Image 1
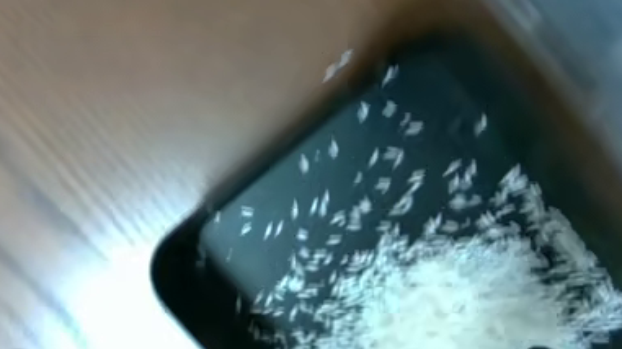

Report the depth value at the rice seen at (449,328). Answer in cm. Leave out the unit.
29.3
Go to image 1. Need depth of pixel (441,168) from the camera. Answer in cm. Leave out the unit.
28.2
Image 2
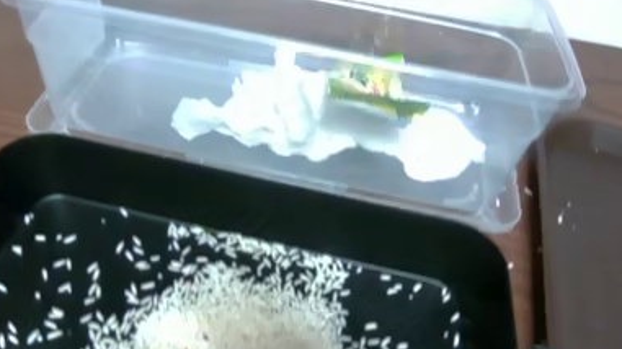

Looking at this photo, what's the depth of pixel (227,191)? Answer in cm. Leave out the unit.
29.5
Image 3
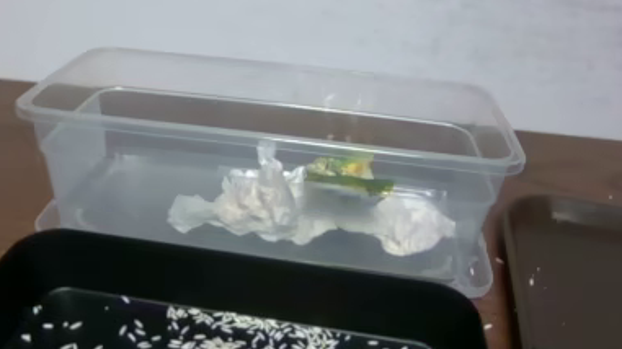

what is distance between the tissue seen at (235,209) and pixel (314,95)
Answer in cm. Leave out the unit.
12.4
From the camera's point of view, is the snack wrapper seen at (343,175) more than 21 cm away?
Yep.
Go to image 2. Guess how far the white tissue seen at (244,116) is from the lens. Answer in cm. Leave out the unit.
32.4
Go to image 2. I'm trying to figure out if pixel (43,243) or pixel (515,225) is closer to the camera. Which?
pixel (43,243)
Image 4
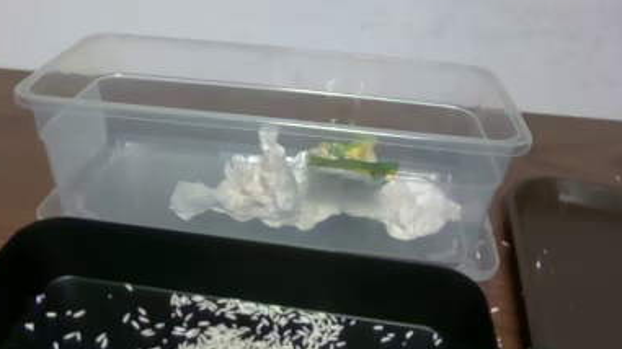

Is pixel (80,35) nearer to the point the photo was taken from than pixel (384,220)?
Nope.
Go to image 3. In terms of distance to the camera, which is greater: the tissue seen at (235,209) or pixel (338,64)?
pixel (338,64)
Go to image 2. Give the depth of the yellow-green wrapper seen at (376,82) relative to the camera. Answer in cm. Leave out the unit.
28.9
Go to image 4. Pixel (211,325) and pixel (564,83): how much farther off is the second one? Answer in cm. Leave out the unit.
29.5
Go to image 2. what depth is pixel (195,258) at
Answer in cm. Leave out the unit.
29.1
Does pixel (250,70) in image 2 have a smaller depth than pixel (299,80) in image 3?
Yep.
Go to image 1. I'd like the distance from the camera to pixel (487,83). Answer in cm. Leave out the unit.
27.8
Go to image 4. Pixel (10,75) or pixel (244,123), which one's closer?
pixel (244,123)
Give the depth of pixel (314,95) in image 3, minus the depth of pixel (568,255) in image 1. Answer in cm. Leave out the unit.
14.3
